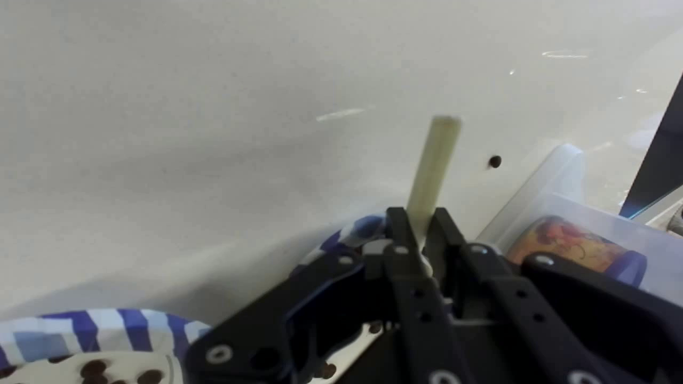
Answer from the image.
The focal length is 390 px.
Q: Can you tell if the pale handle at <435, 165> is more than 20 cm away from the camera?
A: no
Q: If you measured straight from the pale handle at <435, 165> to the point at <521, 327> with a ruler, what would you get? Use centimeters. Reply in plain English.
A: Approximately 7.8 cm.
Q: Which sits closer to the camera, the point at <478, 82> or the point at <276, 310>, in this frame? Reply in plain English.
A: I'd say the point at <276, 310>.
